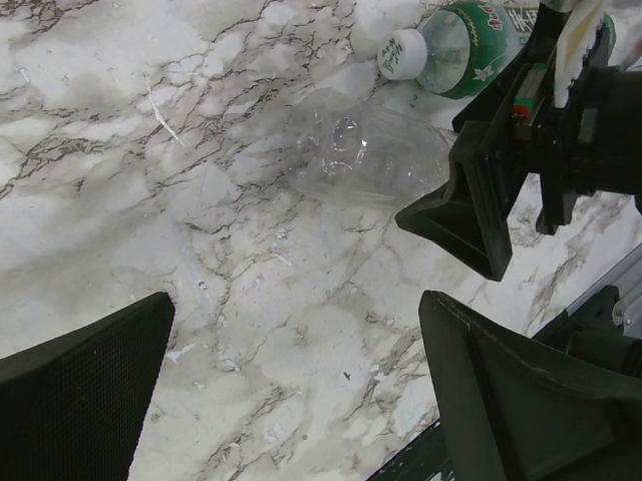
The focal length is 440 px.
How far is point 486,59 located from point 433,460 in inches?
13.02

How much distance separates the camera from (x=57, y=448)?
0.267 feet

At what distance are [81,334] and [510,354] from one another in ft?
0.314

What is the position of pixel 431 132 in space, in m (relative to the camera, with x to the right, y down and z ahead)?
(0.089, -0.086, 0.350)

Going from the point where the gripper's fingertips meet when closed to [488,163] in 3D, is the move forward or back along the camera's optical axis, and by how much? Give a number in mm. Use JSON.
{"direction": "forward", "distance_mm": 33}

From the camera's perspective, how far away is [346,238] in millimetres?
316

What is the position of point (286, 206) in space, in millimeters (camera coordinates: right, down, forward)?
(-23, -22, 289)

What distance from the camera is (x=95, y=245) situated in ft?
0.763

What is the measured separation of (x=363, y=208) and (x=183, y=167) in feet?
0.435

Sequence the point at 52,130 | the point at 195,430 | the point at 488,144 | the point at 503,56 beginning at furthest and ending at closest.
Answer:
the point at 503,56, the point at 195,430, the point at 52,130, the point at 488,144

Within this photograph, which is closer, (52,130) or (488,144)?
(488,144)

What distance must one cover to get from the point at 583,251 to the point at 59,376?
0.524m

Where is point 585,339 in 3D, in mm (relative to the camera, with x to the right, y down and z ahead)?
(276, 103, 452)

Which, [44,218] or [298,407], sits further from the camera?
[298,407]

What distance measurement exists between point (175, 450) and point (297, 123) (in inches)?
8.70

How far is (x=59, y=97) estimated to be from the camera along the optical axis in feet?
0.717

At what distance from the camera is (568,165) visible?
0.205 metres

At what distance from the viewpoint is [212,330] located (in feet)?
0.885

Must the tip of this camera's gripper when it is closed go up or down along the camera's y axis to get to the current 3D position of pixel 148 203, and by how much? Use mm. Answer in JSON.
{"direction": "up", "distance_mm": 41}

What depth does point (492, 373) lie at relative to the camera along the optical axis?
0.305 ft

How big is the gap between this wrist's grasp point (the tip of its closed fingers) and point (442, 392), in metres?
0.055

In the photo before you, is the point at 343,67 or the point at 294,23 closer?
the point at 294,23

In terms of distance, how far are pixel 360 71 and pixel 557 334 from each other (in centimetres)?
34.6

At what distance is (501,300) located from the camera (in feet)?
1.358

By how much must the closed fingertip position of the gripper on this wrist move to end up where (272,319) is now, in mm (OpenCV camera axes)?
(-24, 32, 142)

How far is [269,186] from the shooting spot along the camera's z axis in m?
0.282

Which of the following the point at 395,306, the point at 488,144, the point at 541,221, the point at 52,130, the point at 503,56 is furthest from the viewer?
the point at 395,306
